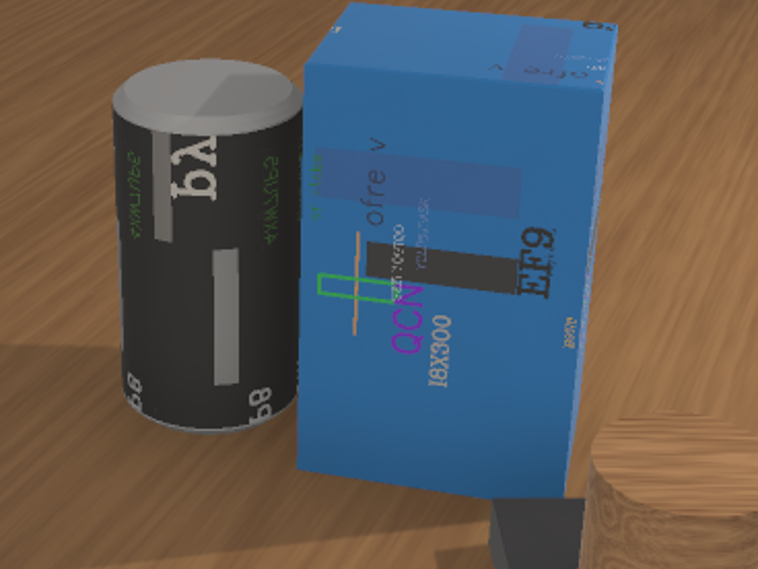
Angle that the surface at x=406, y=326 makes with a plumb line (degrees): 0
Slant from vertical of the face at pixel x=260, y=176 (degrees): 0
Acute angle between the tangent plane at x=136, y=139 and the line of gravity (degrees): 0
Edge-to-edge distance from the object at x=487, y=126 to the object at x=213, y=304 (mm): 10
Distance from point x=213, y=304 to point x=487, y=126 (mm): 120
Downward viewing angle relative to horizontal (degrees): 27
